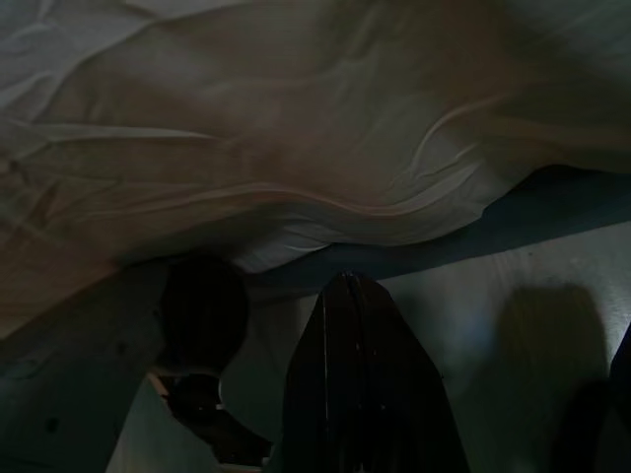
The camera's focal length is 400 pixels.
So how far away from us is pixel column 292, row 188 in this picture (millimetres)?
~228 mm
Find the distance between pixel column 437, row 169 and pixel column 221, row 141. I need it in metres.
~0.126 m
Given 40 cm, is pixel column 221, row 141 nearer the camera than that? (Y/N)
Y
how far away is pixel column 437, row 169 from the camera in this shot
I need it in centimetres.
~23.1 cm
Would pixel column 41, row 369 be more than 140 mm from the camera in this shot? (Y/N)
Y
